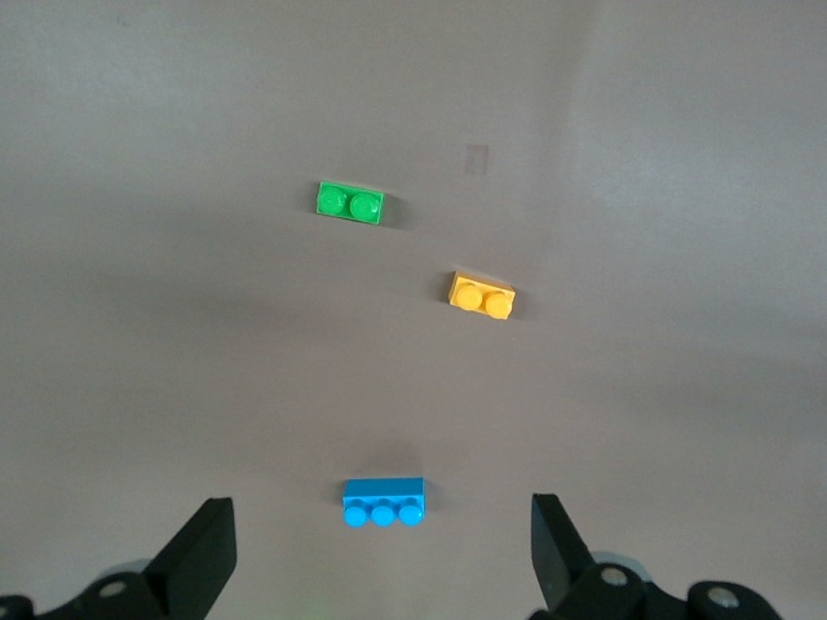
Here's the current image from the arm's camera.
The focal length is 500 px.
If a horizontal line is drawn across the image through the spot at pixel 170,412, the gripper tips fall below it.
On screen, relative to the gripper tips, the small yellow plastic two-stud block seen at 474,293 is higher.
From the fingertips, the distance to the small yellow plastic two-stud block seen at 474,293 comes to 14.3 in.
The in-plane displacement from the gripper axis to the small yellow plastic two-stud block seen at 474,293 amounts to 2.7 in to the right and 2.1 in up.
